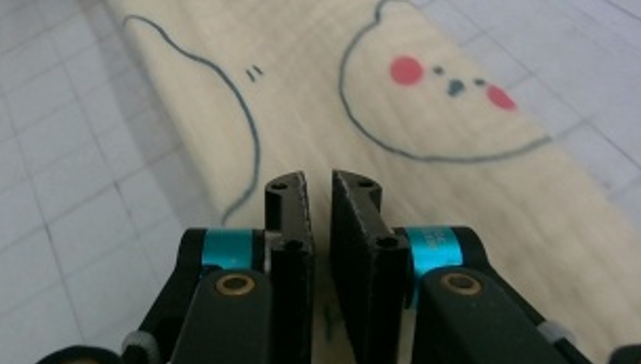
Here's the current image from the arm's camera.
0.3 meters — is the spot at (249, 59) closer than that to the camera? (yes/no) Yes
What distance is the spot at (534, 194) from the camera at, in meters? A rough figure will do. It's about 0.09 meters away.
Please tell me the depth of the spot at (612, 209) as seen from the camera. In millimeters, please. Its depth is about 93 millimeters.
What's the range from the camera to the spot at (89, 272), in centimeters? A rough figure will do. Roughly 12 centimeters from the viewpoint.
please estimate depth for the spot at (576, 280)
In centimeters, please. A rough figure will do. 9 centimeters.
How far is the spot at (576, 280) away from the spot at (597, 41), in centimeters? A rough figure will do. About 8 centimeters, straight-line.
